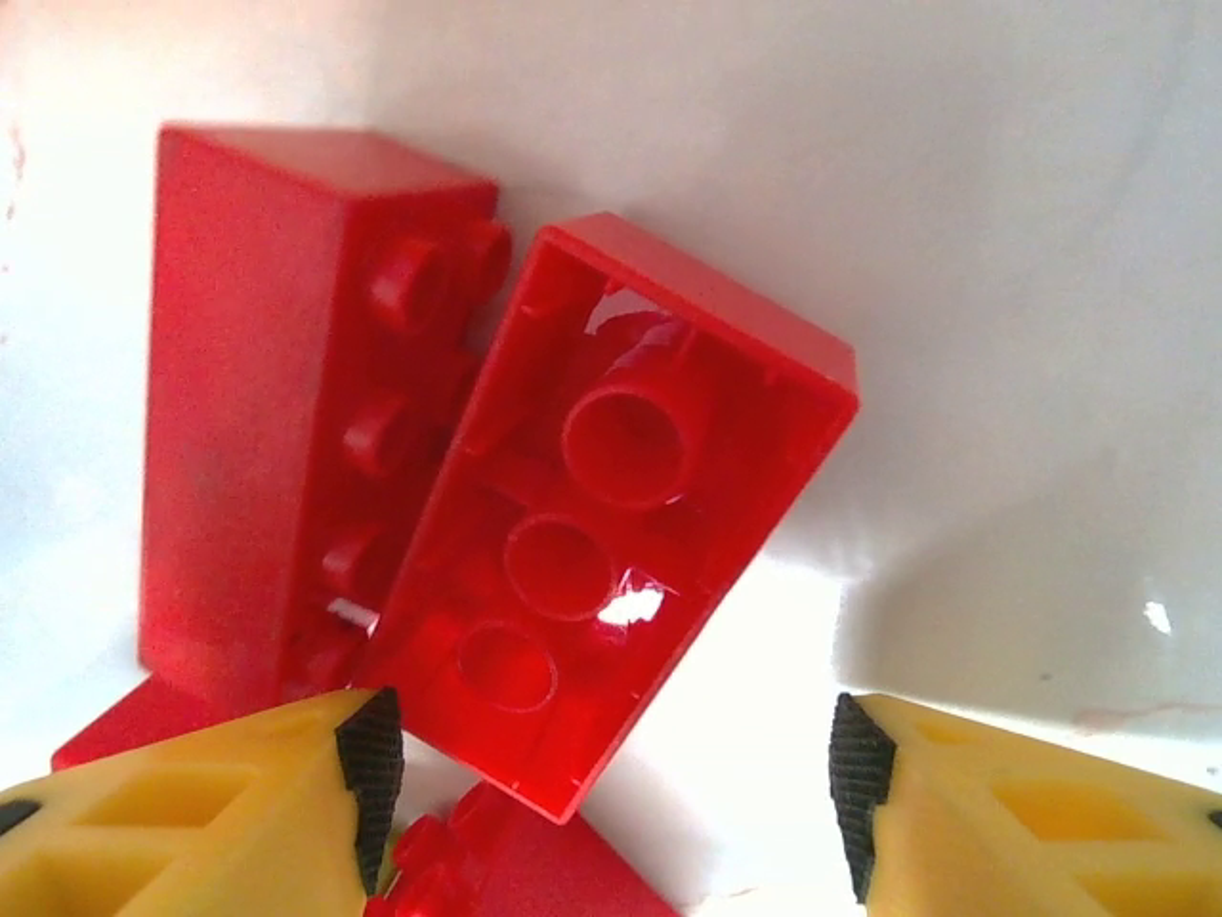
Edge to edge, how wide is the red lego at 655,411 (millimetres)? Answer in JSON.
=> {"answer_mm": 32}
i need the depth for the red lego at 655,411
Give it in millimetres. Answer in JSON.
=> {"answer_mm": 74}
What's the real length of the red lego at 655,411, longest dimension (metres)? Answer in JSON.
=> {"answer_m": 0.067}
